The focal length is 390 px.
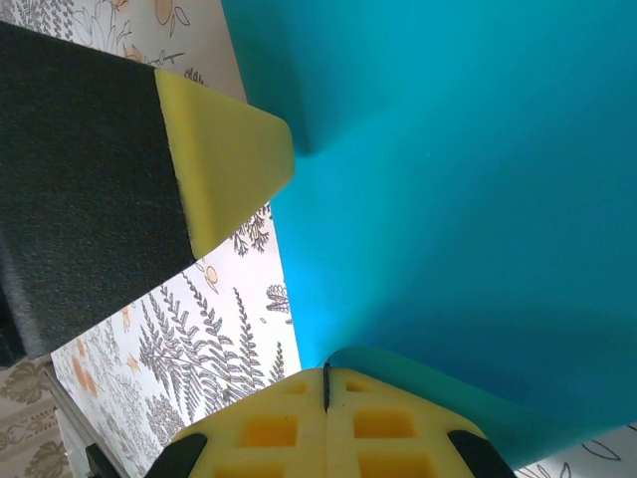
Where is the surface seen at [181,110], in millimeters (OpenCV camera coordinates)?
(-25, -23, 69)

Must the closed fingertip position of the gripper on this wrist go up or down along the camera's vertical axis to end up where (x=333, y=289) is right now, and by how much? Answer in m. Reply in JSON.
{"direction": "up", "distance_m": 0.021}

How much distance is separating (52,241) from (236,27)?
84mm

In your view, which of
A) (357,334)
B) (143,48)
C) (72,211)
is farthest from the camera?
(143,48)

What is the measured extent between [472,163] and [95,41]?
0.643 feet

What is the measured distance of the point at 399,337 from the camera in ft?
0.330

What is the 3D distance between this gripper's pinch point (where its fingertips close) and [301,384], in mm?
14

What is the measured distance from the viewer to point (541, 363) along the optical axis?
0.077m

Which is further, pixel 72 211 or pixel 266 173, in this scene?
pixel 266 173

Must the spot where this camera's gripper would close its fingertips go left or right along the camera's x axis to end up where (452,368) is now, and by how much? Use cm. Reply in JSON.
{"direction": "right", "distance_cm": 3.0}

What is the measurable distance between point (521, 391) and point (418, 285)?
0.101 feet

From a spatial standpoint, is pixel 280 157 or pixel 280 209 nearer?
pixel 280 157

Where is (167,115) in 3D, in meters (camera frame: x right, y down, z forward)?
(-0.027, -0.022, 0.068)

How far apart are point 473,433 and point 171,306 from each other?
16.9 cm

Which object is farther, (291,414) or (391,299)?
(391,299)

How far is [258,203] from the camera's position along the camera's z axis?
87 millimetres

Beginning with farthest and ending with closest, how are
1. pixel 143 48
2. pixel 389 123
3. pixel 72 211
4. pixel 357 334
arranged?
pixel 143 48
pixel 357 334
pixel 389 123
pixel 72 211

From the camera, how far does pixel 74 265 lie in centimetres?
6.7

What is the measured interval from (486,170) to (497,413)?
5.2 cm

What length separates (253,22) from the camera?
0.110m

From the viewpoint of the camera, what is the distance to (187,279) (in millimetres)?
178

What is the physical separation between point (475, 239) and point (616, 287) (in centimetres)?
2.5

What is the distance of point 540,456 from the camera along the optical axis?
0.262ft

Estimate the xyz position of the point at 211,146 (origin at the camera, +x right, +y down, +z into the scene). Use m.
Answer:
(-0.021, -0.018, 0.074)

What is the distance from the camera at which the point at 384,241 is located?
9.7 cm

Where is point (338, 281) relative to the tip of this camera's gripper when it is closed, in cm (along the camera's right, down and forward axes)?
(0.4, -2.3, 1.8)

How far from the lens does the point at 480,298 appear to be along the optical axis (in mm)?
84
